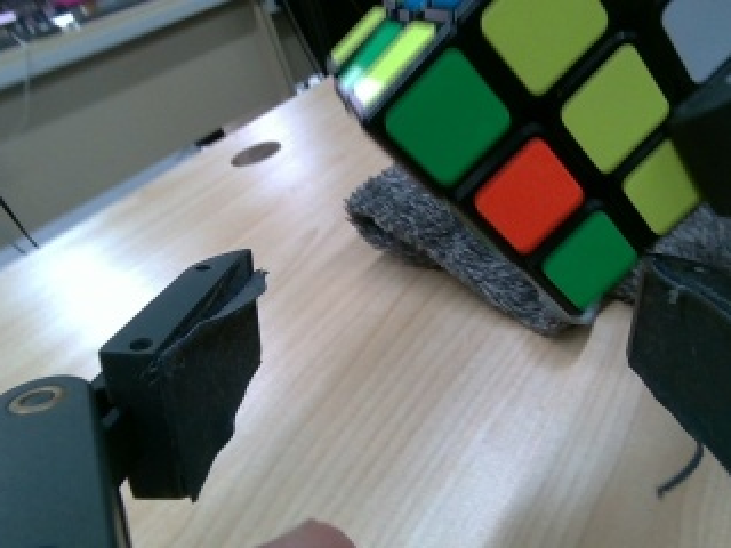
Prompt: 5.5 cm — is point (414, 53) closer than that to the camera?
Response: No

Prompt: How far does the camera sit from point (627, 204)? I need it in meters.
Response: About 0.091 m

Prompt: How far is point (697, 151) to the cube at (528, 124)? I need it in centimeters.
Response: About 2.8 cm

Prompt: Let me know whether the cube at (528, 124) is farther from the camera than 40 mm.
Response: Yes

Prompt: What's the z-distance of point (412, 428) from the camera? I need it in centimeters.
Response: About 18.8 cm

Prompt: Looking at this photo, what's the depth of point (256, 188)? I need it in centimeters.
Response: About 40.9 cm

